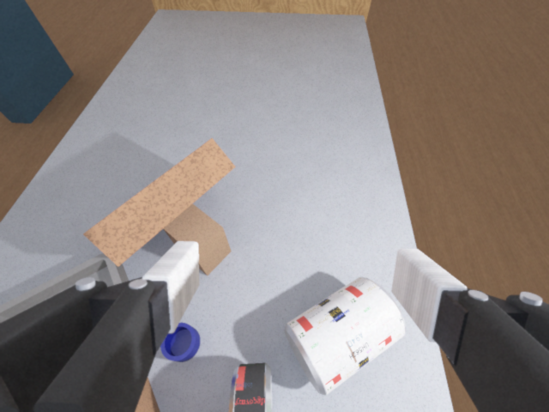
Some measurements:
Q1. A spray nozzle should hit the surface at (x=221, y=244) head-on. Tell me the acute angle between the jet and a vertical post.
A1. 90°.

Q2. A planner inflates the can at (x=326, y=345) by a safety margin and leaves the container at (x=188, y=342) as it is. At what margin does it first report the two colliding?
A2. 4.0 inches.

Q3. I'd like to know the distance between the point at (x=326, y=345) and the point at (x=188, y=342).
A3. 6.6 inches.

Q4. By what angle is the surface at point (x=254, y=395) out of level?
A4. 25°.

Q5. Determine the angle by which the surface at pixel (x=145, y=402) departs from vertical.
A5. 0°.

